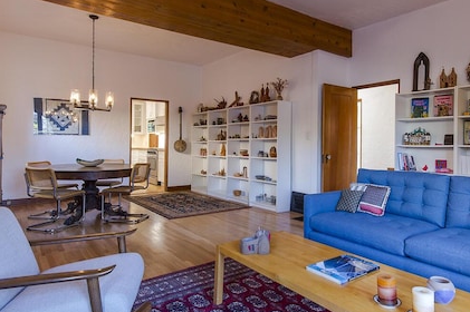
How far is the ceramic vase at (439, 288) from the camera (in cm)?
150.0
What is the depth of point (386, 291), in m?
1.478
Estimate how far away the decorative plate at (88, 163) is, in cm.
472.3
